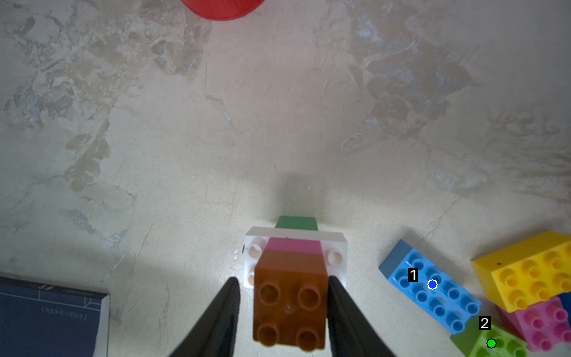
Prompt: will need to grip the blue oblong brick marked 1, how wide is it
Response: 3.1 centimeters

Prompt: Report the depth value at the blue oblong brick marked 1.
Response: 15.2 centimeters

